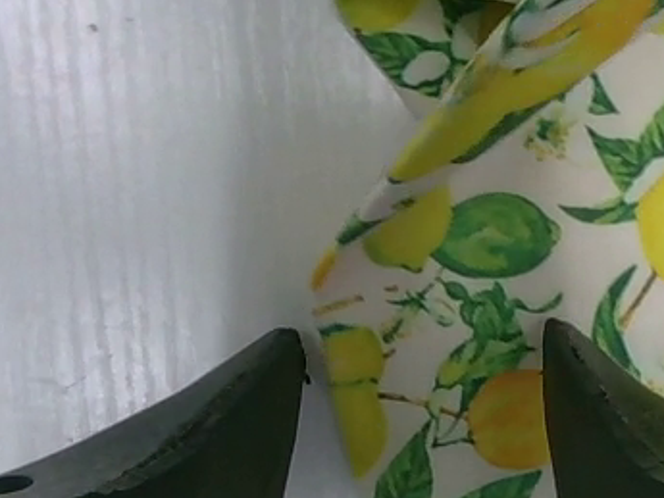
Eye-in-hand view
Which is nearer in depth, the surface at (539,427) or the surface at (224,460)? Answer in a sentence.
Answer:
Looking at the surface at (539,427) and the surface at (224,460), the camera sits closer to the surface at (224,460).
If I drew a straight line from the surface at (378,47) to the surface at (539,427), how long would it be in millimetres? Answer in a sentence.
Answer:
The distance of the surface at (378,47) from the surface at (539,427) is about 80 millimeters.
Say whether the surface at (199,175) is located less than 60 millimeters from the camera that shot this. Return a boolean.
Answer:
false
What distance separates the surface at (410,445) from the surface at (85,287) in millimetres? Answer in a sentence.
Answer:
A string stretched from the surface at (410,445) to the surface at (85,287) would measure 69 millimeters.
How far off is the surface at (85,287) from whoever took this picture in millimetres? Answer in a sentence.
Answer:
The camera is separated from the surface at (85,287) by 150 millimeters.
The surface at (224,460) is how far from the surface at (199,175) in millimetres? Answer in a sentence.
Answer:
The Euclidean distance from the surface at (199,175) to the surface at (224,460) measures 63 millimeters.
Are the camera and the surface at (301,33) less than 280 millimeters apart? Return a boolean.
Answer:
true
